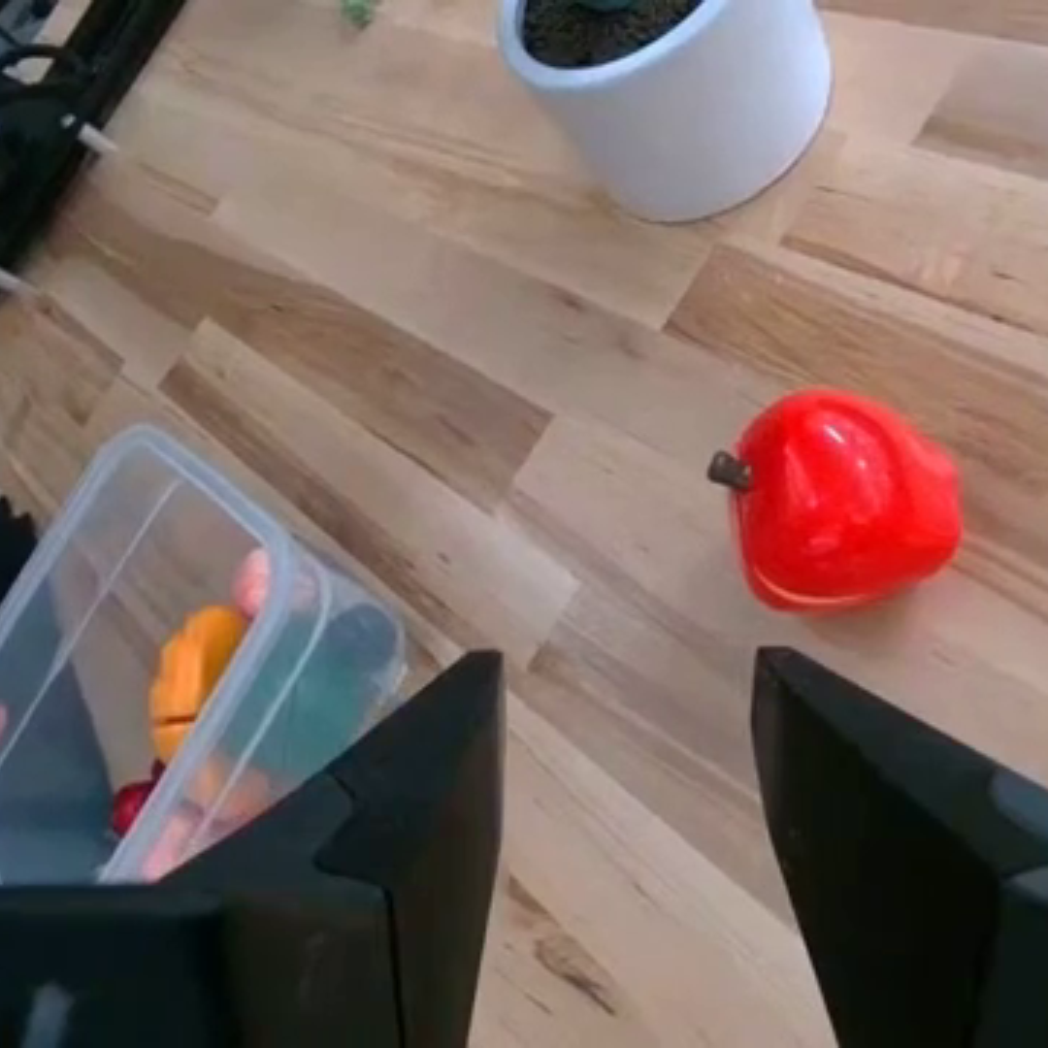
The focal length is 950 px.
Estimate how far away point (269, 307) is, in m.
0.46
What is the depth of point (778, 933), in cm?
25.3
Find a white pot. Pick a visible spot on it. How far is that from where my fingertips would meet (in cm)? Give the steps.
Where the fingertips would meet: at (640, 689), depth ≈ 10.9 cm
White pot: at (691, 117), depth ≈ 29.7 cm
Ahead = object depth - fingertip depth = 29.7 - 10.9 = 18.8 cm
Right of the fingertips ≈ 3.4 cm
Down from the fingertips ≈ -14.8 cm
Total distance = sqrt(ahead^2 + right^2 + down^2) = sqrt(18.8^2 + 3.4^2 + (-14.8)^2) = 24.2 cm
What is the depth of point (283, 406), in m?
0.43
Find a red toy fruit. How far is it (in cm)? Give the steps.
Position in the image: (839, 478)
Edges: (737, 533), (944, 456)
Size in the image = sqrt((944 - 737)^2 + (533 - 456)^2) = 221 px
Real size ≈ 5.6 cm
Distance = focal length * real size / size in the image = 950 * 5.6 / 221 = 24.1 cm
